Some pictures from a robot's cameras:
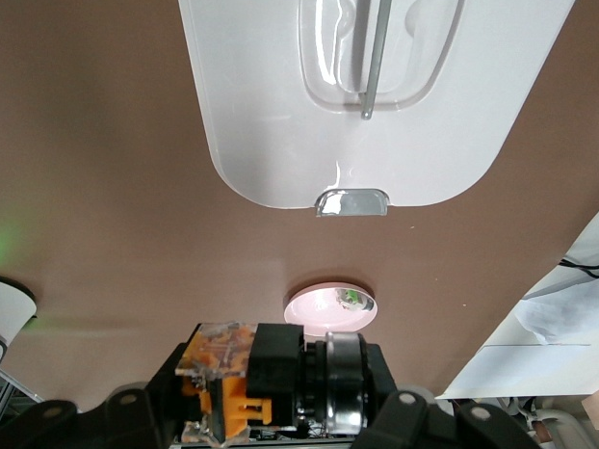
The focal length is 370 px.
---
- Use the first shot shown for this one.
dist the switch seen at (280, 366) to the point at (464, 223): 537 millimeters
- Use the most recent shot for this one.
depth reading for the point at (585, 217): 588 millimeters
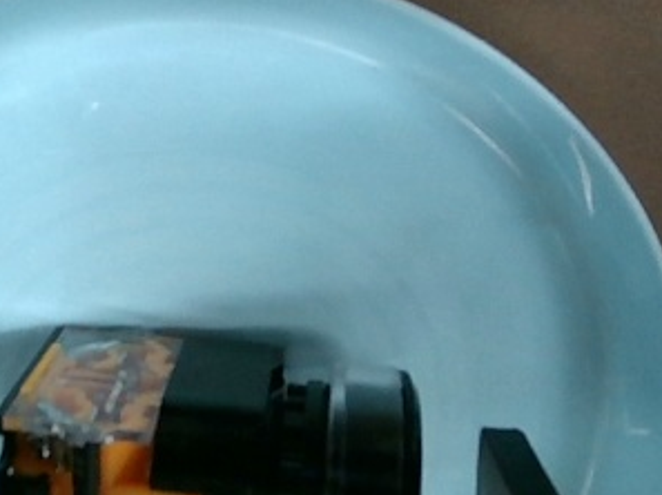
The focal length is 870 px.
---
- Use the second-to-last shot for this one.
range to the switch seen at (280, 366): 122 millimeters
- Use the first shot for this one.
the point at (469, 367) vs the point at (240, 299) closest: The point at (240, 299)
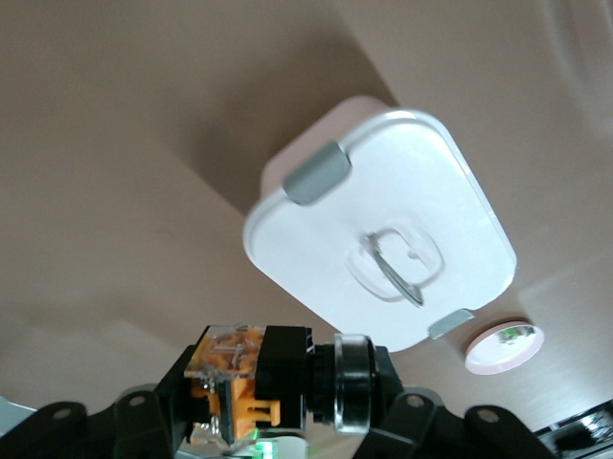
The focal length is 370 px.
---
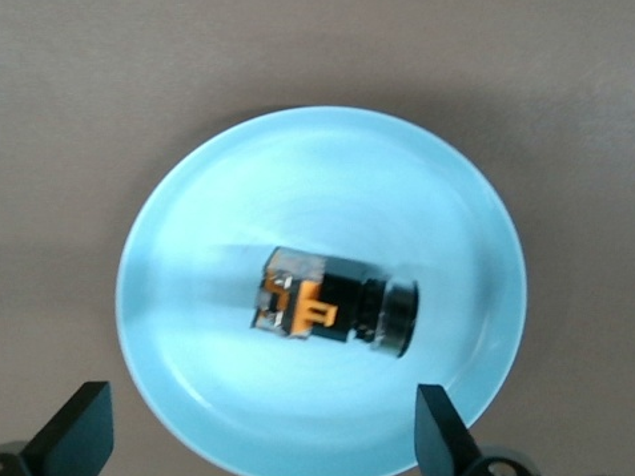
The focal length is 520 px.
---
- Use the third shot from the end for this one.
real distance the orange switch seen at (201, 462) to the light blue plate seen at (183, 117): 58 millimeters
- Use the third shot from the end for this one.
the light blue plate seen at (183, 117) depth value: 149 millimeters
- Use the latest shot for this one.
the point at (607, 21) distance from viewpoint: 230 millimeters
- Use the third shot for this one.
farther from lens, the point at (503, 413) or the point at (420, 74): The point at (420, 74)
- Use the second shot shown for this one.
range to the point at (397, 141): 155 millimeters
